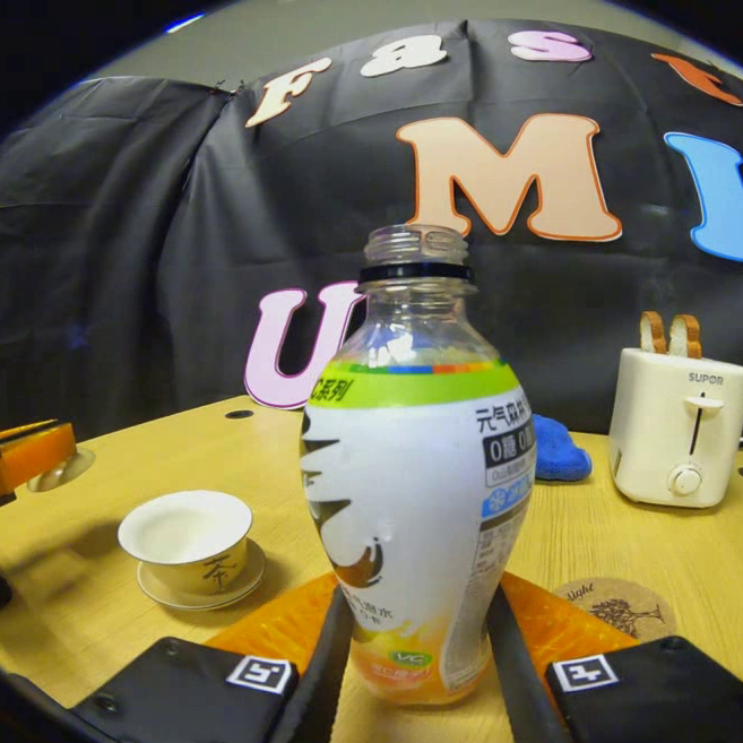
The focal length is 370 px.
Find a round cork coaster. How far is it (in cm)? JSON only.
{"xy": [621, 603], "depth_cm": 19.3}
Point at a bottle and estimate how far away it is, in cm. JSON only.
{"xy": [420, 450], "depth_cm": 7.4}
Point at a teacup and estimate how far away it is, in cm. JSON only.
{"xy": [183, 533], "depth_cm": 20.1}
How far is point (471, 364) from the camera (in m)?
0.082
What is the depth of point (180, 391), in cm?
114.2
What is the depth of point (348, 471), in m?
0.076
